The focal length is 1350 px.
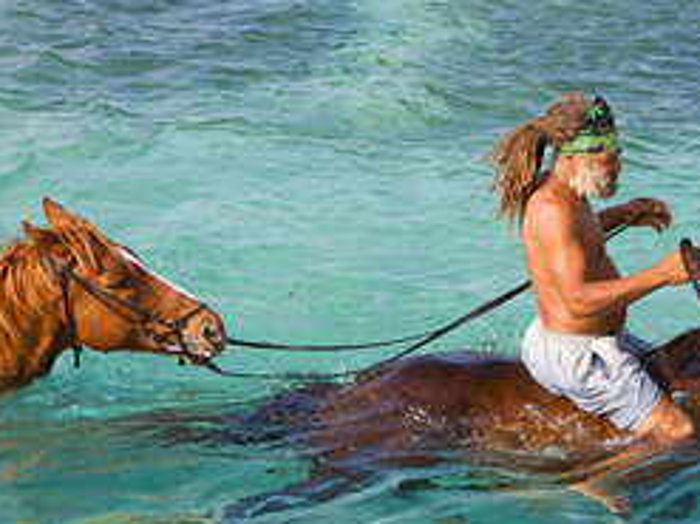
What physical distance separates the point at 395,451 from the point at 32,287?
1918 millimetres

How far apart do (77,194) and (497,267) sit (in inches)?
145

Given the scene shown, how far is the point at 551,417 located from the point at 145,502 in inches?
79.0

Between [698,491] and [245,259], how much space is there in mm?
4796

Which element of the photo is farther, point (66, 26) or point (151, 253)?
point (66, 26)

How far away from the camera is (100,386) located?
25.5 feet

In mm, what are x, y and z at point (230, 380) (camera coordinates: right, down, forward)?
(-701, 705, 7980)

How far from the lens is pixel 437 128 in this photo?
13.1 m

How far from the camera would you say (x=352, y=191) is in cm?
1167

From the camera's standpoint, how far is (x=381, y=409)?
6.65m

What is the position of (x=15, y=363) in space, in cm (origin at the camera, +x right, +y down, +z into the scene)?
(-166, 51, 678)

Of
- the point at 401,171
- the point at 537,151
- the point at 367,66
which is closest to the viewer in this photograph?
the point at 537,151

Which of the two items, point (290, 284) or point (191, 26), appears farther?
point (191, 26)

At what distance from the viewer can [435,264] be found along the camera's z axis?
1016 centimetres

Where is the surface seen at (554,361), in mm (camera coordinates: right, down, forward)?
(946, 460, 6200)

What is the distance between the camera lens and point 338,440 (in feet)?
21.7

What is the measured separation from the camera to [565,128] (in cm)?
578

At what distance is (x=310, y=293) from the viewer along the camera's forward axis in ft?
31.8

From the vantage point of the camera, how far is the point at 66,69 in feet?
47.9

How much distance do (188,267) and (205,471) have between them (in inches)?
136

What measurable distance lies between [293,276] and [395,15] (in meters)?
7.21

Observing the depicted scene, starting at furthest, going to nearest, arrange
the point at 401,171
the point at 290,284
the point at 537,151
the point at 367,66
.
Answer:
1. the point at 367,66
2. the point at 401,171
3. the point at 290,284
4. the point at 537,151
